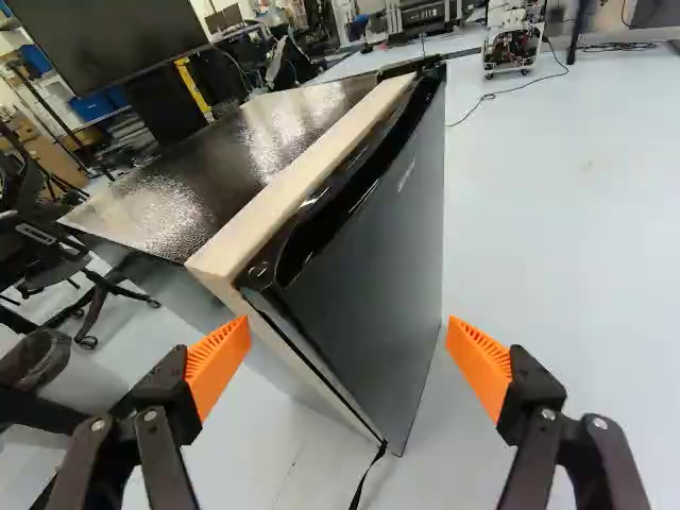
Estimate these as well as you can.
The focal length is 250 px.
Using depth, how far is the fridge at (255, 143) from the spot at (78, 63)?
About 364.6 cm, straight-line.
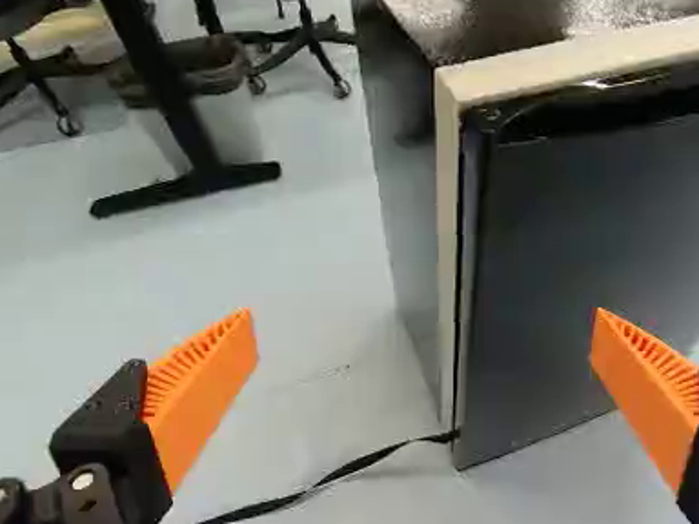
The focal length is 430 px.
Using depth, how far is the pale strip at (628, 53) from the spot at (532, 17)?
About 9.5 cm, straight-line.
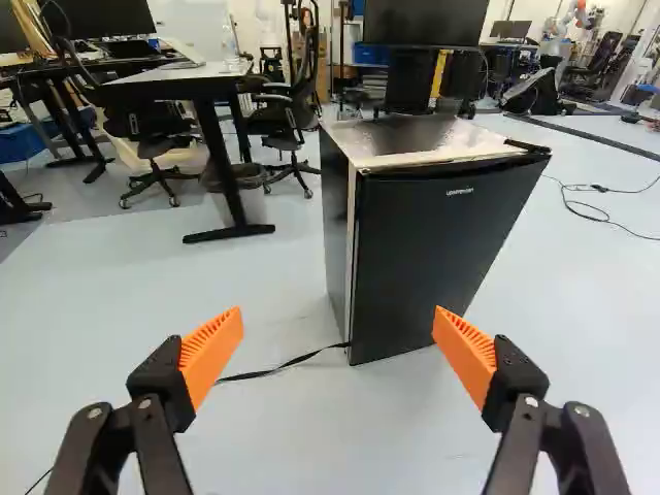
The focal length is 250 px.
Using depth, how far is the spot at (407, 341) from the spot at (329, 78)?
About 515.0 cm, straight-line.
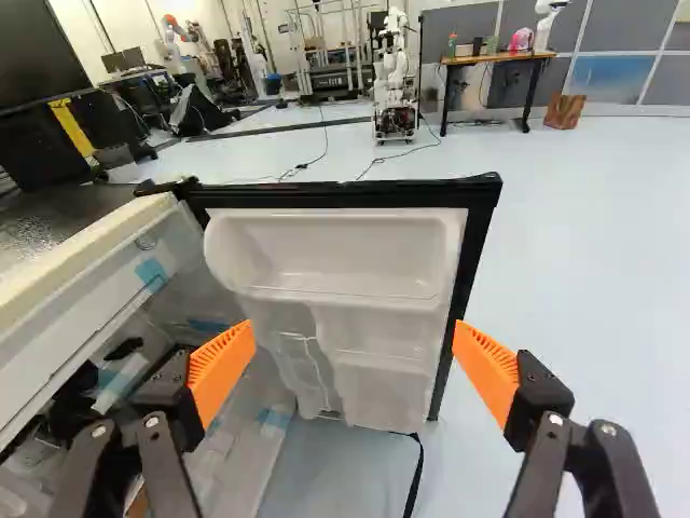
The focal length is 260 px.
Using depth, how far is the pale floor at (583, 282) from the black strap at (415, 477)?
About 118.0 cm, straight-line.
